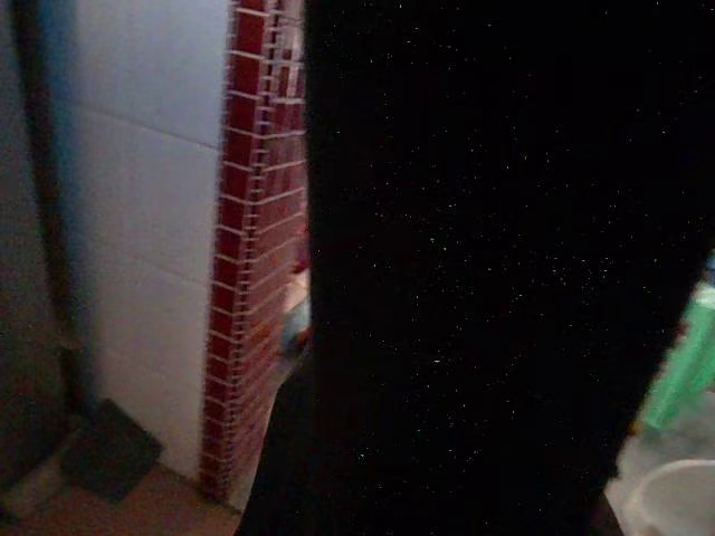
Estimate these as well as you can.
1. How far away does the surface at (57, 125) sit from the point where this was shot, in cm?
About 64.8 centimeters.
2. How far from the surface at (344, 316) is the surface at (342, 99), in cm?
About 2.8 centimeters.
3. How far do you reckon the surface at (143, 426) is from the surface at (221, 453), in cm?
About 20.6 centimeters.
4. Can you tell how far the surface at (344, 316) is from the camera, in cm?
About 6.1 centimeters.
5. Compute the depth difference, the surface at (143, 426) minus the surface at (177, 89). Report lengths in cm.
About 29.7 centimeters.
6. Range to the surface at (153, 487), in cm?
About 86.1 centimeters.
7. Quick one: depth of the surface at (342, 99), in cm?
About 5.9 centimeters.
